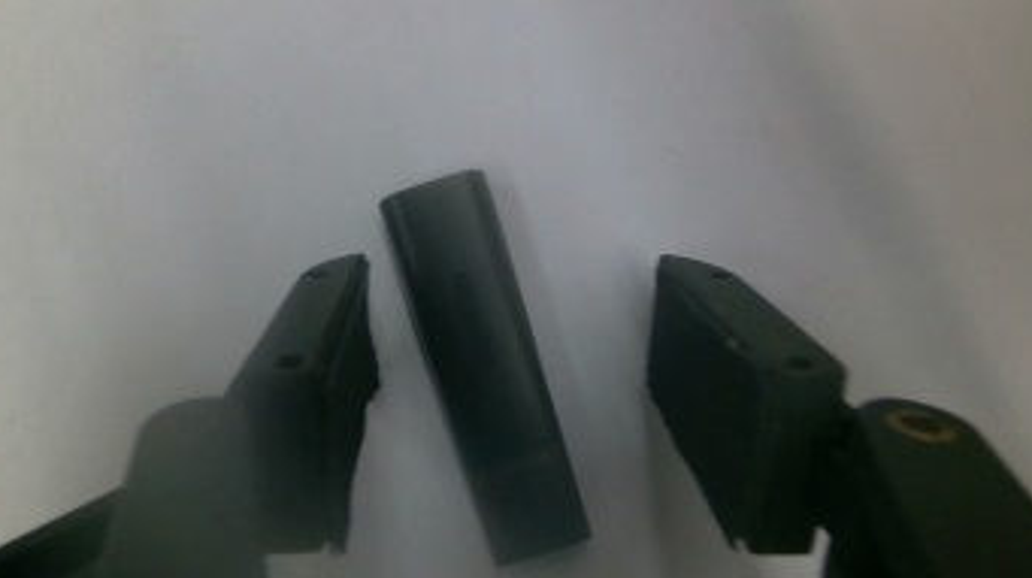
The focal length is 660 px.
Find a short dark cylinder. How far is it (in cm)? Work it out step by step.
Position in the image: (479, 355)
Edges: (430, 183), (539, 555)
Size in pixels = √((539 - 430)² + (555 - 183)²) = 388 px
True size ≈ 6.2 cm
Distance from the camera = focal length · true size / size in pixels = 660 · 6.2 / 388 = 10.5 cm
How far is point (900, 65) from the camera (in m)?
0.114
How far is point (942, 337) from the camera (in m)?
0.107
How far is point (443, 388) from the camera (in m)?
0.106
